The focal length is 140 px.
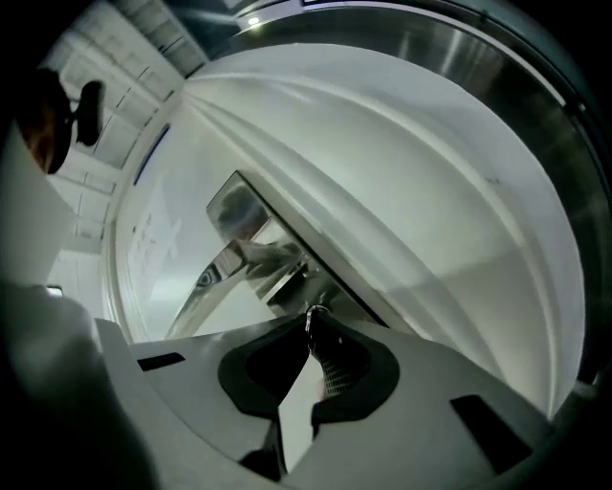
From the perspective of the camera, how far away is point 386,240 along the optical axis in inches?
3.67

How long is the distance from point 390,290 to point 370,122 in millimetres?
133

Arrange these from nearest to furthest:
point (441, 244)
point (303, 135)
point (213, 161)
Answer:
1. point (441, 244)
2. point (303, 135)
3. point (213, 161)

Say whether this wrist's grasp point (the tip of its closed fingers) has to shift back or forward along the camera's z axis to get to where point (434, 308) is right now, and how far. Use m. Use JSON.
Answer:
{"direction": "back", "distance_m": 0.026}

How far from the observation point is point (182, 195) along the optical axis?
0.675ft

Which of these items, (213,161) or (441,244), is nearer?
(441,244)

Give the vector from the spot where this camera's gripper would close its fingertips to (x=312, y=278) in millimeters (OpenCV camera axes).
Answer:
(10, -23, 20)

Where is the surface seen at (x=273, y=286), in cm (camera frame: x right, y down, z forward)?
(-3.4, 4.1, 13.5)

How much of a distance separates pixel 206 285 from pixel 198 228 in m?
0.143

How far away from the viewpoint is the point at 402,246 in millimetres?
90

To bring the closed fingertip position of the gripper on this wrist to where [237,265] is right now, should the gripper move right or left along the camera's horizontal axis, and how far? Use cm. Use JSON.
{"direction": "left", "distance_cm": 3.9}

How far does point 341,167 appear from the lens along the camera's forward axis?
102 mm

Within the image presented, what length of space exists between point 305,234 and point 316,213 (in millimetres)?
37

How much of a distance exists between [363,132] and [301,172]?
6.1 cm

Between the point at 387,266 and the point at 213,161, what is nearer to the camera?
the point at 387,266

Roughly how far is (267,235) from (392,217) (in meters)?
0.116

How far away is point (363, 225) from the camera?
98 millimetres

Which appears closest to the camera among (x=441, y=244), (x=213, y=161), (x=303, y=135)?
(x=441, y=244)

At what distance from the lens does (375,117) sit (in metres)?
0.090

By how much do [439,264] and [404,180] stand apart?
6.4cm

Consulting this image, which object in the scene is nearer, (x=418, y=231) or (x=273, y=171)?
(x=418, y=231)

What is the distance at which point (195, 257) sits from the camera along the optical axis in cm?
17.8

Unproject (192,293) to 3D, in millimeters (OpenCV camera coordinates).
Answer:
(-81, 34, 81)

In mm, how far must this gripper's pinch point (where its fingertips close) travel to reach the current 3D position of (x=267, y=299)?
46

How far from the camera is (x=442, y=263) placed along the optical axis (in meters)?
0.079

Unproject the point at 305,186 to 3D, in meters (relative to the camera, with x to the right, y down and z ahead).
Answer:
(-0.003, -0.047, 0.113)

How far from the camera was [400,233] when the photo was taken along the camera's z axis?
90 millimetres
